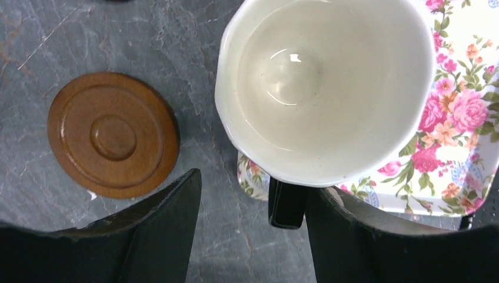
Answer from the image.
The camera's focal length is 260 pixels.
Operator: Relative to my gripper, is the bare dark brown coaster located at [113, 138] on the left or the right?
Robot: left
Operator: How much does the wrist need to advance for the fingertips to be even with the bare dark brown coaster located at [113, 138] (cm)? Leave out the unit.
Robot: 6.1
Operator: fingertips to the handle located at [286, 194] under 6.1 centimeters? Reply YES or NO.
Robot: YES
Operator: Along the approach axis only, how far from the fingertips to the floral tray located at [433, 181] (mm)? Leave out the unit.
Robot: 35
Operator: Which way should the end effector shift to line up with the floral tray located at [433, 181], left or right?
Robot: right
